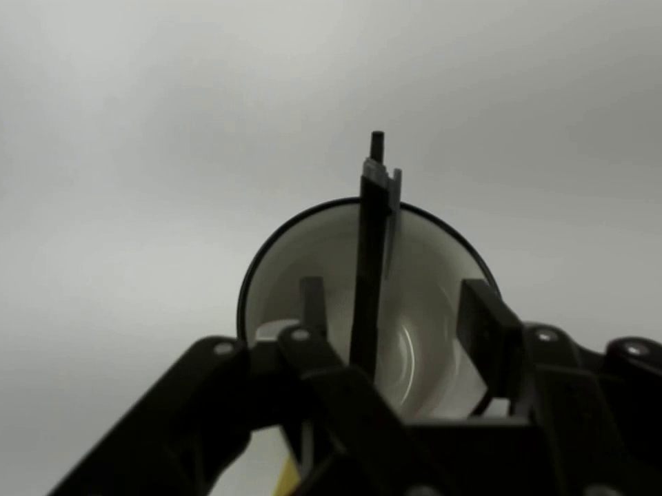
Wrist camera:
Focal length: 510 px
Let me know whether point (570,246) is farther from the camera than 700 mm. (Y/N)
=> N
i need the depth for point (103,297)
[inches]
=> It's roughly 10.0 in from the lens.
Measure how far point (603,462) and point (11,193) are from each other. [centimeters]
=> They're about 29.7 cm apart.
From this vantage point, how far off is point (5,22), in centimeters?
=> The camera is 31.6 cm from point (5,22).
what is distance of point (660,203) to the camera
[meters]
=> Around 0.318 m.
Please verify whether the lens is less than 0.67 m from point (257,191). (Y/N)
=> Y
